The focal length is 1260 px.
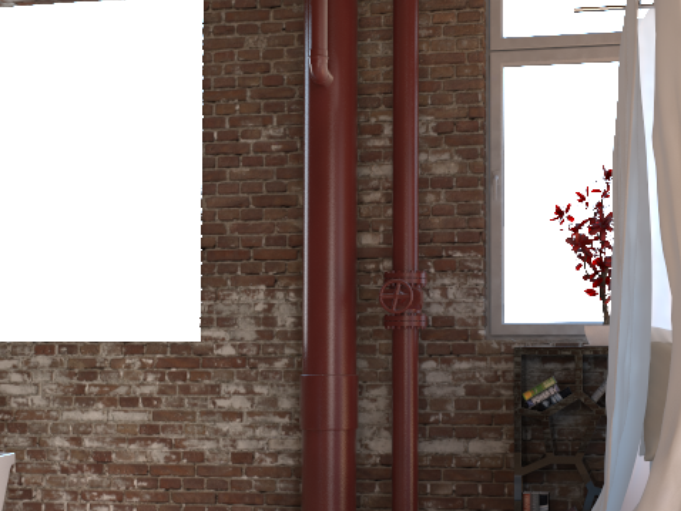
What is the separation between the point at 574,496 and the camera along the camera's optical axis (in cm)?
578

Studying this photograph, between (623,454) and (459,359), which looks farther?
(459,359)

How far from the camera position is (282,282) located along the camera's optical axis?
243 inches

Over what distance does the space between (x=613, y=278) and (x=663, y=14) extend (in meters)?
2.17

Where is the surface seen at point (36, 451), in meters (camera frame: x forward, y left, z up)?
(6.39, 1.54, -1.00)

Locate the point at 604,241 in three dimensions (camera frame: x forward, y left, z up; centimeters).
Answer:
(556, -118, 6)

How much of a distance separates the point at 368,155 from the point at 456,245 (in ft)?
2.03

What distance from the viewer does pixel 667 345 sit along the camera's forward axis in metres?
4.35

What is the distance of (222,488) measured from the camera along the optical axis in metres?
6.16

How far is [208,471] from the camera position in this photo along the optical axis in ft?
20.3

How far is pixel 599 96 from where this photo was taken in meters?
5.99

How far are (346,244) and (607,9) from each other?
5.79 ft

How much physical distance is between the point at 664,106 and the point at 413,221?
11.1 ft

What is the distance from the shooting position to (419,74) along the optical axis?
20.0ft

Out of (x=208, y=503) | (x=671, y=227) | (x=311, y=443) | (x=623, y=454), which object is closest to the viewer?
(x=671, y=227)

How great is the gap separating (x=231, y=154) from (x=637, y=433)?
9.46 feet

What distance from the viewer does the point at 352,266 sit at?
586 centimetres

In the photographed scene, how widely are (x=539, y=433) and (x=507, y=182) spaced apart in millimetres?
1210

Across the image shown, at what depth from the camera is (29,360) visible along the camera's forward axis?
21.1 ft

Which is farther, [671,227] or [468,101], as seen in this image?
[468,101]

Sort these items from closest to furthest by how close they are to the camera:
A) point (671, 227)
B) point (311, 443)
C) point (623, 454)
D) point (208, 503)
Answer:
point (671, 227) < point (623, 454) < point (311, 443) < point (208, 503)

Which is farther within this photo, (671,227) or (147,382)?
(147,382)

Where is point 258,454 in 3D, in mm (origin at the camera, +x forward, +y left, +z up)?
(6129, 394, -978)
